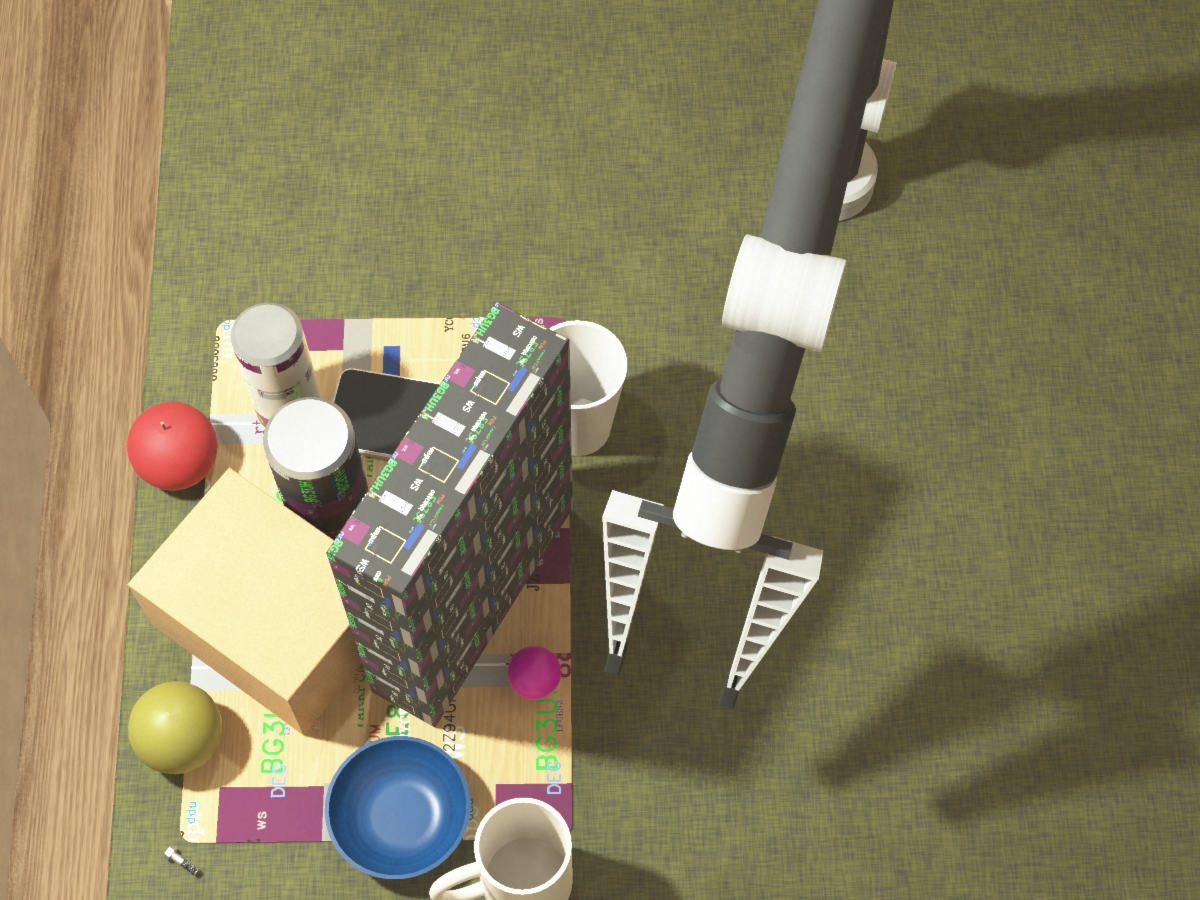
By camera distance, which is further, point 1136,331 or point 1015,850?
point 1136,331

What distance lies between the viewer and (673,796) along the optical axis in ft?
4.839

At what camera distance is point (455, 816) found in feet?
4.759

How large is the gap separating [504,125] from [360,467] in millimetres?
371

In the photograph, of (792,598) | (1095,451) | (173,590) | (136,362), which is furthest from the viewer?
(136,362)

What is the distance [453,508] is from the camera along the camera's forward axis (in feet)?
4.115

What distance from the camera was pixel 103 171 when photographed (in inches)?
109.59

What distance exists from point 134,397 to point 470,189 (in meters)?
1.090

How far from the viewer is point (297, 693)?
142.0 cm

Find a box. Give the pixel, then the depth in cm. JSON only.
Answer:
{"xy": [253, 600], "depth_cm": 144.0}

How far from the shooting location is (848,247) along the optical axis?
1.666 m

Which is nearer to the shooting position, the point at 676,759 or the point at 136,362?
the point at 676,759

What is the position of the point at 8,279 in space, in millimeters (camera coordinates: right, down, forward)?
(-798, -230, 2713)

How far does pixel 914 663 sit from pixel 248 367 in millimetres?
545

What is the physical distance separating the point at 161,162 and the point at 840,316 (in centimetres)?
58.4

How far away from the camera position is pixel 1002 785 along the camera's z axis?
4.854 ft

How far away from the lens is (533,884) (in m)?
1.442

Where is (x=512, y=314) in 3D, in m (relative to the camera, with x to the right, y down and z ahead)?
(-0.057, -0.088, 1.311)
